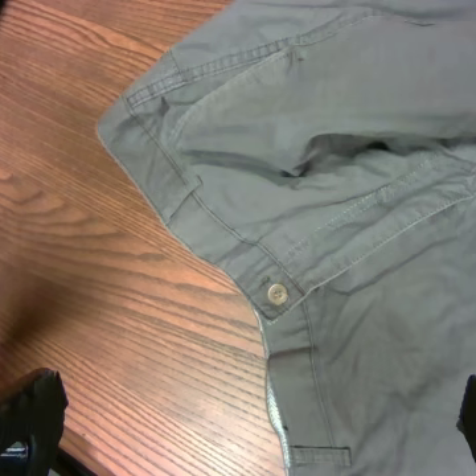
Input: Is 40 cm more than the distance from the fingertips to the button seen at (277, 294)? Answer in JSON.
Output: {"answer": true}
